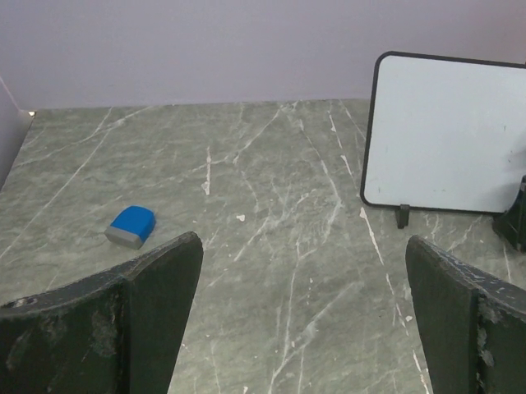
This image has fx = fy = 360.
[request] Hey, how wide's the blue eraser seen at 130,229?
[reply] 55 millimeters
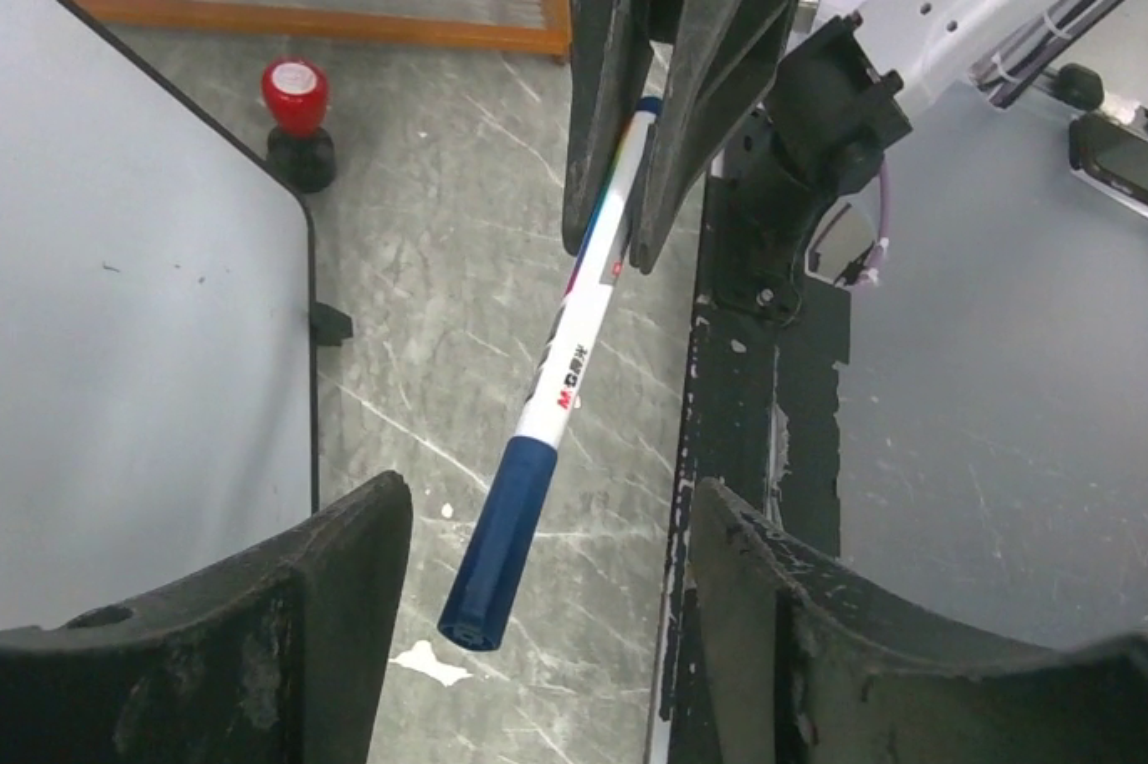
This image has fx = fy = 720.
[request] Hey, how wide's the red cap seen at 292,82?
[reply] 33 millimeters
